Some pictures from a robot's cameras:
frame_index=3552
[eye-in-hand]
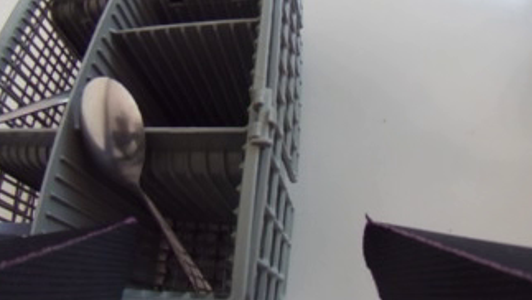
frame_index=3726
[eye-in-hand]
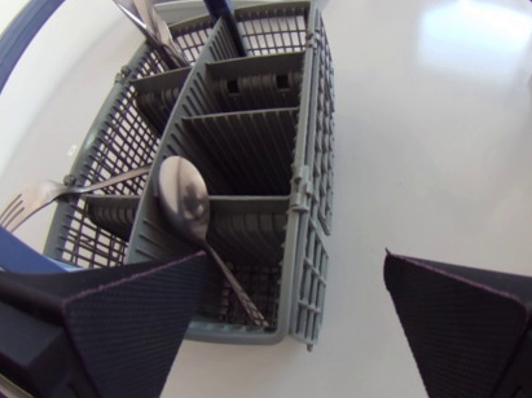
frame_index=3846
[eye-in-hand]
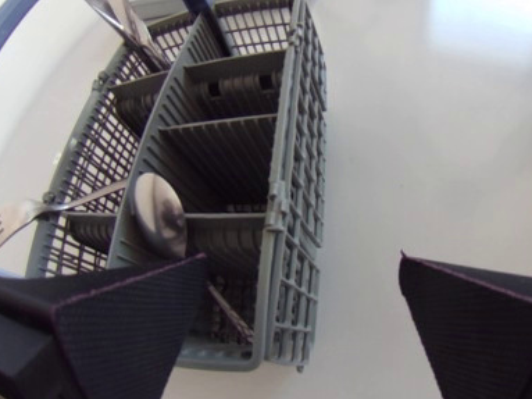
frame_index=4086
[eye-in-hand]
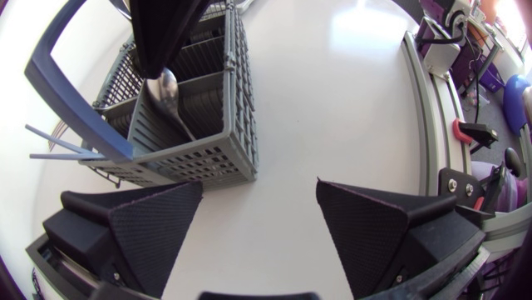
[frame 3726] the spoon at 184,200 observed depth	13 centimeters
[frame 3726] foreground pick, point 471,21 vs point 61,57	point 471,21
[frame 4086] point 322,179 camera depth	19 centimeters
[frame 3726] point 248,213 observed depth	14 centimeters
